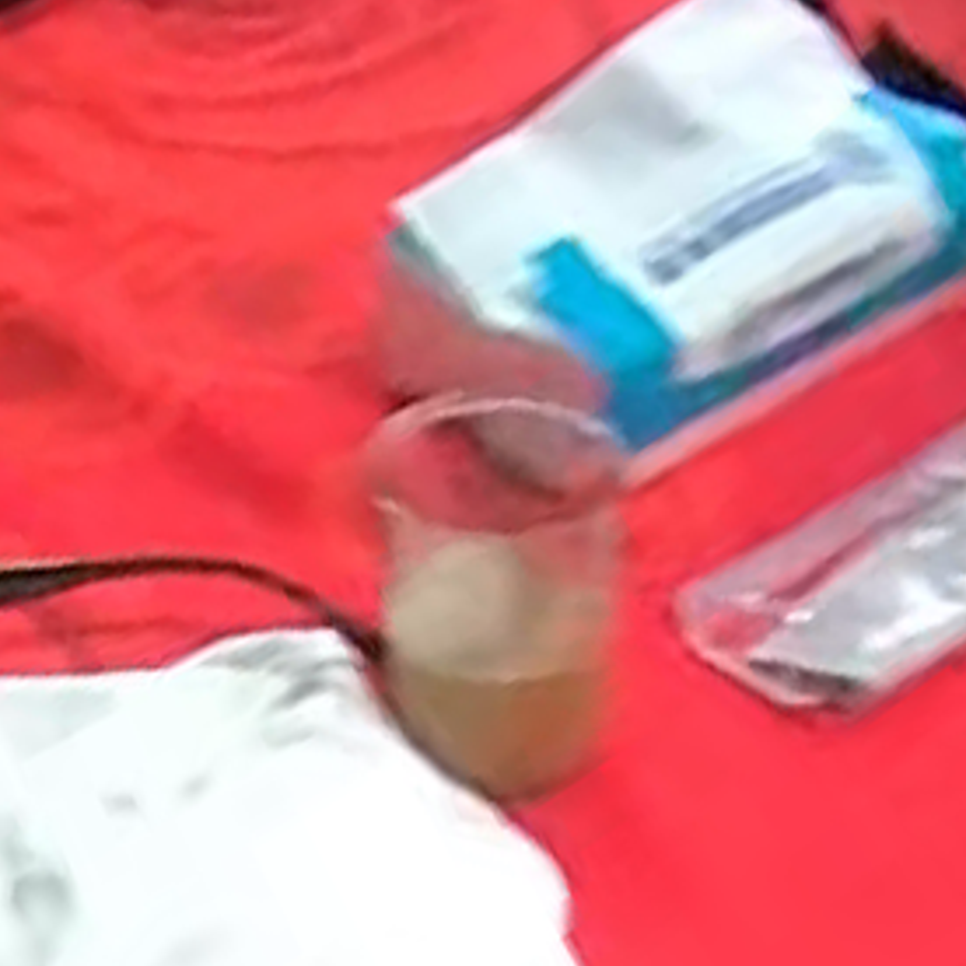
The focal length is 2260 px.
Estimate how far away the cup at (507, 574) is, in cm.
50.1
